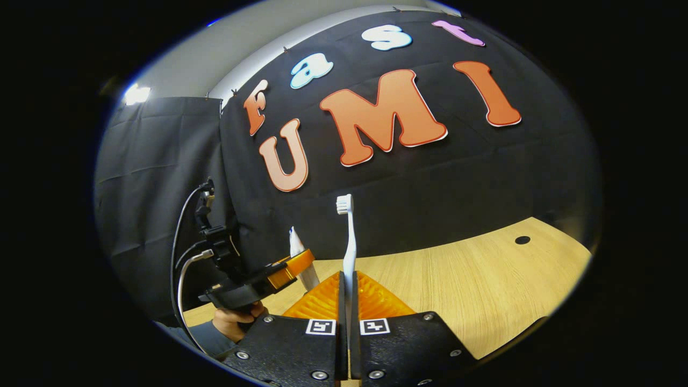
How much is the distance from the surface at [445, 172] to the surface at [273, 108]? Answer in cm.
83.2cm
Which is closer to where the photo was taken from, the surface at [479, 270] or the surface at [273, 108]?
the surface at [479, 270]
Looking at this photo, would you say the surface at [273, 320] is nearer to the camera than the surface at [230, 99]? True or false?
true
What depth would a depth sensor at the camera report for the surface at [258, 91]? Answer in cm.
73.6cm
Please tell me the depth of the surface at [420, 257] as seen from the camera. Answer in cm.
52.0cm
